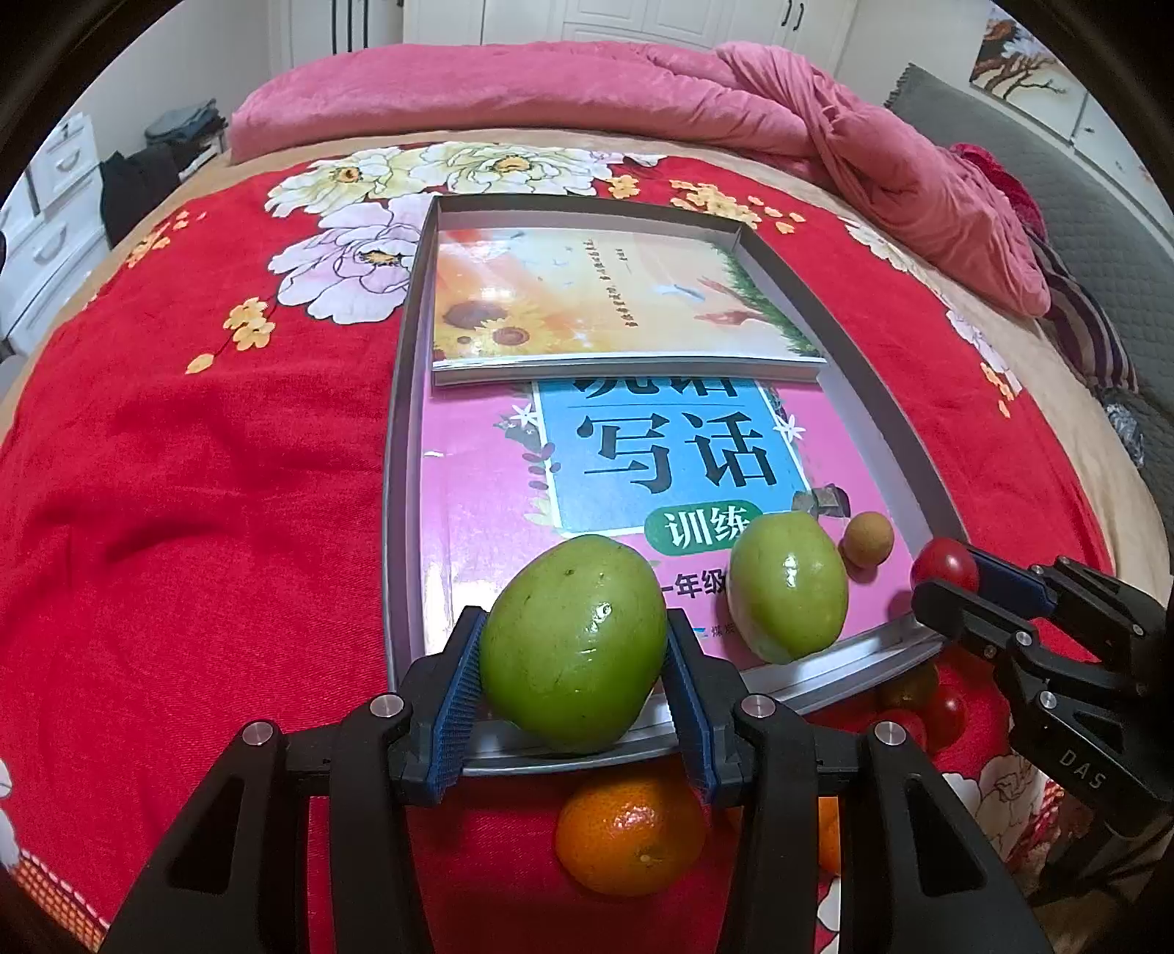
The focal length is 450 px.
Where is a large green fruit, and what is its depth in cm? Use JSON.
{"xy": [573, 646], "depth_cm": 9.0}
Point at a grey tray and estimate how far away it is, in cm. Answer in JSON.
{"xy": [400, 470], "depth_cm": 13.6}
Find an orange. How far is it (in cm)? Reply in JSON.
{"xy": [632, 837], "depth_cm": 9.1}
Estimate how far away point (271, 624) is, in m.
0.13
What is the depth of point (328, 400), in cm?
16.7
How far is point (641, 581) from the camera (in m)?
0.11
